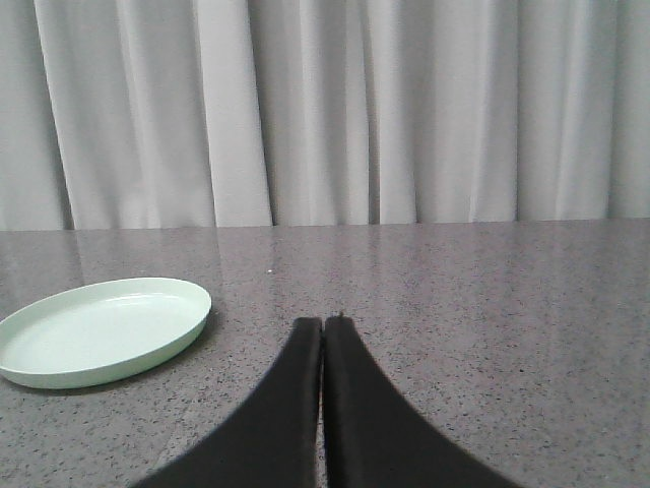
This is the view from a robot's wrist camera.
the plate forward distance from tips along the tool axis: 0.288 meters.
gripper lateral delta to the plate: 0.194 meters to the left.
